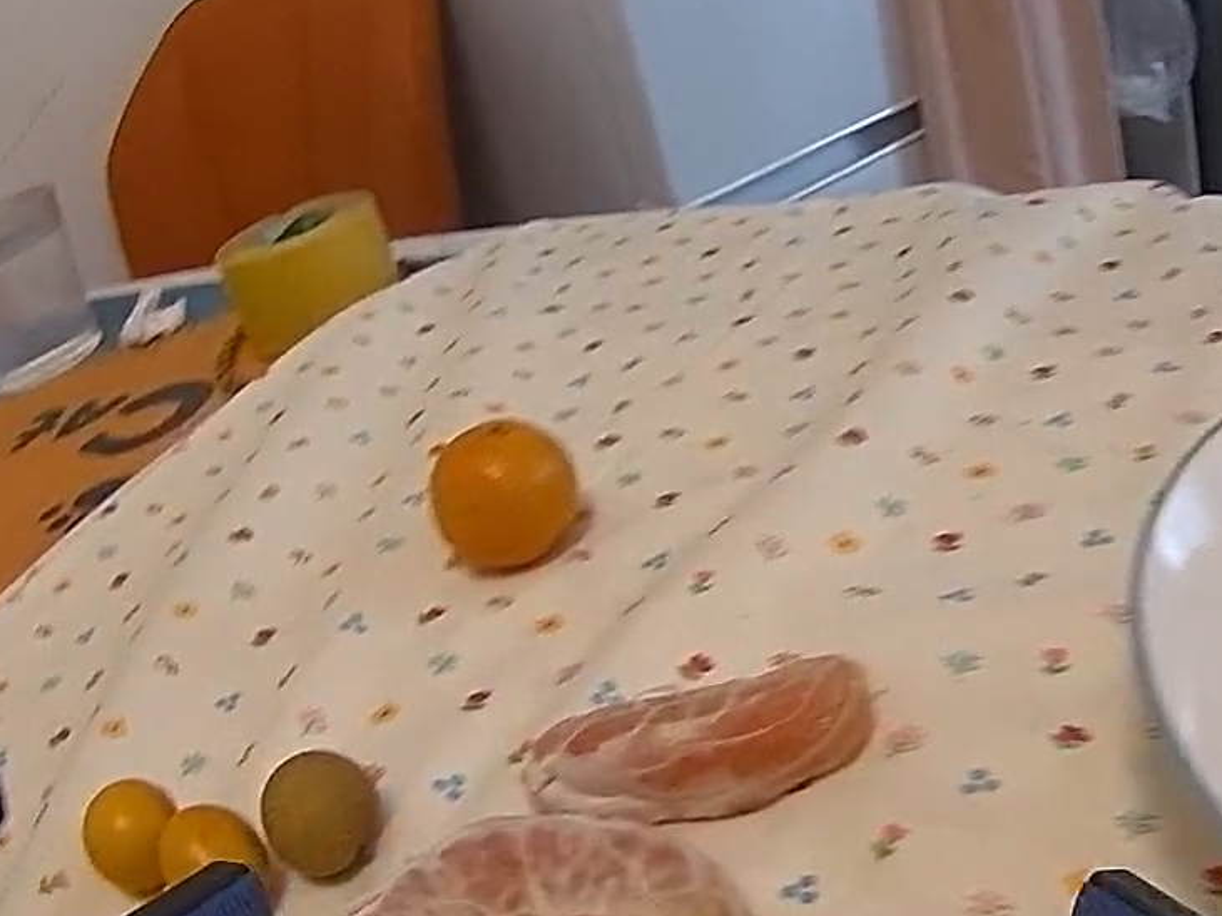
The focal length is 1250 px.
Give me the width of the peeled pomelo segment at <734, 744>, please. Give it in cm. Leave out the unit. 2.6
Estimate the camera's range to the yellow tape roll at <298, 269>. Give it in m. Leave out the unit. 0.523
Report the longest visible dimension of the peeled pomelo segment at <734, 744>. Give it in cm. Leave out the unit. 7.1
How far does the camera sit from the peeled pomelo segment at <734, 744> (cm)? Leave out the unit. 23.9
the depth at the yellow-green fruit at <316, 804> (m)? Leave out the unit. 0.252
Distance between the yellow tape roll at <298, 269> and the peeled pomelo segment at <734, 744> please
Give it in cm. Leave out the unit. 37.4
